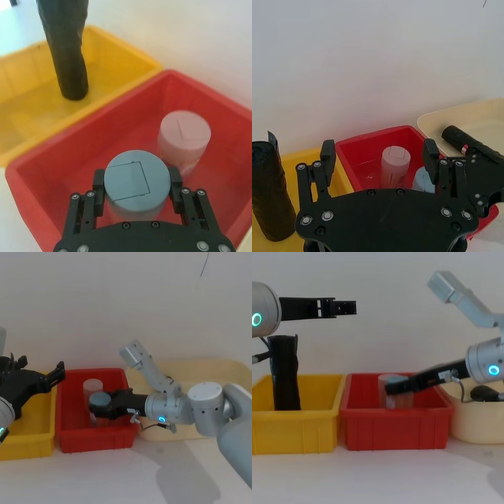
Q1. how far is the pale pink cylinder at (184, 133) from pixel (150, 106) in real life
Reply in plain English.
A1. Around 0.123 metres.

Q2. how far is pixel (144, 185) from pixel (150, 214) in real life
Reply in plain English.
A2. Around 0.019 metres.

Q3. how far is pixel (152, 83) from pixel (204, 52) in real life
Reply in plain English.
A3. Around 0.100 metres.

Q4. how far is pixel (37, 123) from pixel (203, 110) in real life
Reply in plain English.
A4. Around 0.208 metres.

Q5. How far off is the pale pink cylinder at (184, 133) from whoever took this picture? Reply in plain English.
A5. It's about 0.150 metres away.

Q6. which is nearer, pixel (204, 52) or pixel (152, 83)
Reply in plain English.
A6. Pixel (152, 83), I think.

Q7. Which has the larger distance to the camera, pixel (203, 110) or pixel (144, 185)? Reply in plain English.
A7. Pixel (203, 110), I'd say.

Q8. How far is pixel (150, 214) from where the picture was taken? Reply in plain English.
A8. Estimated at 0.143 metres.

